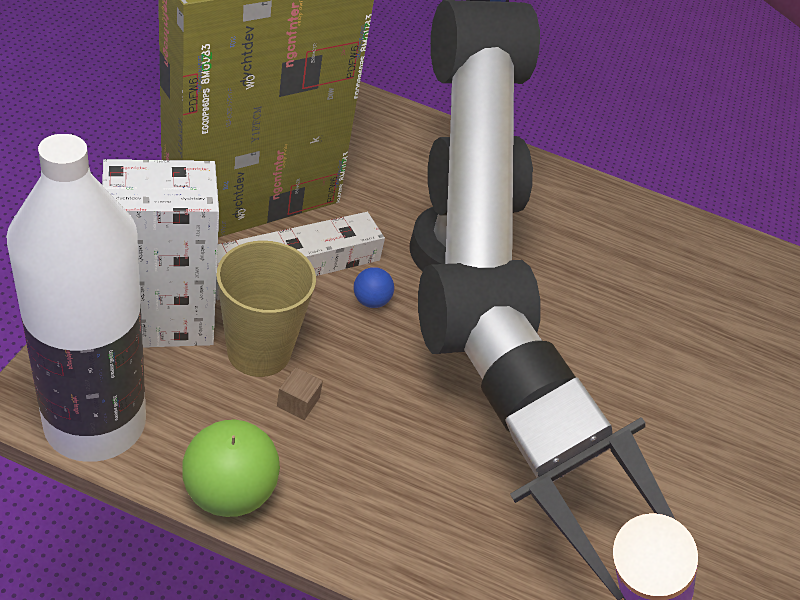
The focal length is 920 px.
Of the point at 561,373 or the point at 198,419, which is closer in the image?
the point at 561,373

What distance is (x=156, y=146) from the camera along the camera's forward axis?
219.2 centimetres

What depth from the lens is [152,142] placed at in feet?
7.215

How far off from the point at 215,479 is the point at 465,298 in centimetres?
25.4

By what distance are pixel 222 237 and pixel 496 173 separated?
1.079 feet

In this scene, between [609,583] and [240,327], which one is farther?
[240,327]

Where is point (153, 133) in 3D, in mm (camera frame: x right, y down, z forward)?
(-596, -403, 2222)

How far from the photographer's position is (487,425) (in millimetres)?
897

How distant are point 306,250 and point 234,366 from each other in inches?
5.91

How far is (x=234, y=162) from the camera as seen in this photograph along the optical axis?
36.75 inches

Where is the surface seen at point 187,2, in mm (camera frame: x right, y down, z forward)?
(-179, -250, 772)

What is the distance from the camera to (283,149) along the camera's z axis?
95.9 centimetres

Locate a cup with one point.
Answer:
[263,288]

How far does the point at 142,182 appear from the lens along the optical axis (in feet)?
2.551

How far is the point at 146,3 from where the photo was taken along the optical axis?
2.586 metres

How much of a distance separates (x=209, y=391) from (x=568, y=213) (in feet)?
1.670

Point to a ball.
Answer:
[373,287]

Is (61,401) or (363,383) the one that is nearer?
(61,401)

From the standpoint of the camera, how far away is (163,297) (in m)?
0.838
